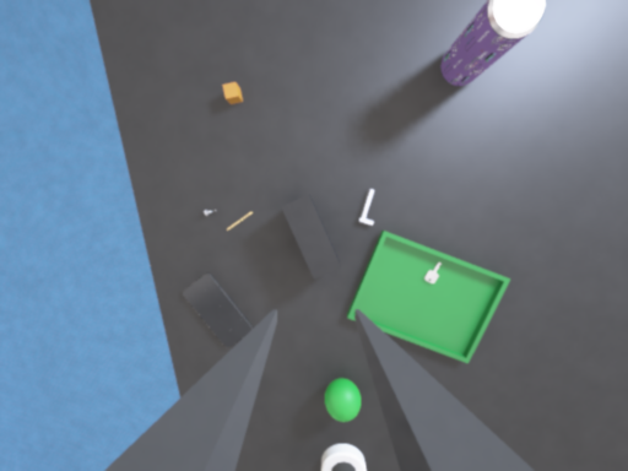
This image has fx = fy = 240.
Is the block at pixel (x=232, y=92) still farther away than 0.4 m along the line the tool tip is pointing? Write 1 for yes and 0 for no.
0
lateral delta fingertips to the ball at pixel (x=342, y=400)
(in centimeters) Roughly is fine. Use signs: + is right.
+5
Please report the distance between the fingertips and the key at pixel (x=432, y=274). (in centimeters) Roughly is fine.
35
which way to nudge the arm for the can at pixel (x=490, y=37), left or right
right
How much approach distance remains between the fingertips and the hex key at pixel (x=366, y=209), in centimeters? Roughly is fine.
27
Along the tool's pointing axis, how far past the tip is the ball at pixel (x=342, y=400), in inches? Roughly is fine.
9
